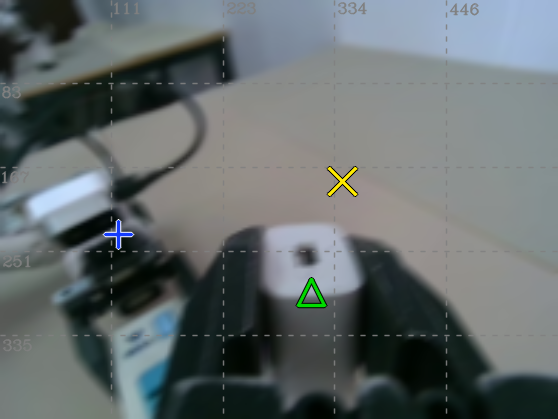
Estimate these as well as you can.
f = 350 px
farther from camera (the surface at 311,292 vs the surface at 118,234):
surface at 118,234
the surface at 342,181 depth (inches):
15.8
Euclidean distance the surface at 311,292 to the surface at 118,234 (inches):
8.2
